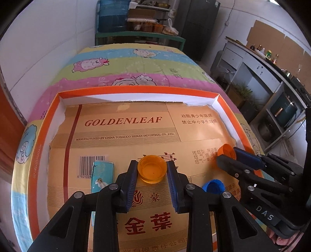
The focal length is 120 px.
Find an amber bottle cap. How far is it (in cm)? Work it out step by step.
Location: (152, 170)
Edge pixels: (152, 154), (152, 184)
Apparent size = 184 - 154 = 30 px
Actual size ≈ 3.1 cm
Depth = focal length * actual size / apparent size = 120 * 3.1 / 30 = 12.4 cm
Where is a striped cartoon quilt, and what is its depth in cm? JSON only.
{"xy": [135, 64], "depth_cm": 29.8}
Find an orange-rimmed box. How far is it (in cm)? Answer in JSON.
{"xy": [135, 90], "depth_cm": 17.9}
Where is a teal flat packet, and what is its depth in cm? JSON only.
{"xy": [102, 174], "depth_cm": 10.6}
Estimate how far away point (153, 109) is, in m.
0.19
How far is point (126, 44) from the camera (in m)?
0.44
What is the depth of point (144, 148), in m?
0.15
